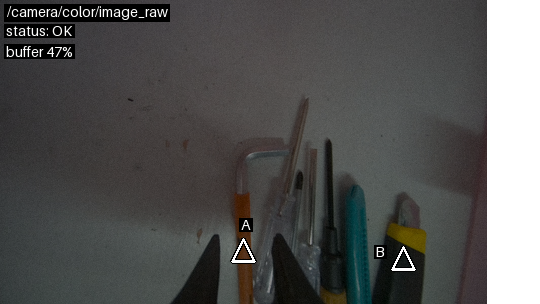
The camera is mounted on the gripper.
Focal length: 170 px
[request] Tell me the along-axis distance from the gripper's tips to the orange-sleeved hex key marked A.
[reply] About 18mm.
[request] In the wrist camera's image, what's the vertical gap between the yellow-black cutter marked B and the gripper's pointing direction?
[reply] It's 52mm down.
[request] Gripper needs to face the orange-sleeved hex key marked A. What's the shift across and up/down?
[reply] 0mm right and 30mm down.
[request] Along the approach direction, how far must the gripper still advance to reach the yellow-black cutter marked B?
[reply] 25mm along the approach axis.
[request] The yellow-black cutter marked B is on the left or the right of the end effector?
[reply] Right, I think.
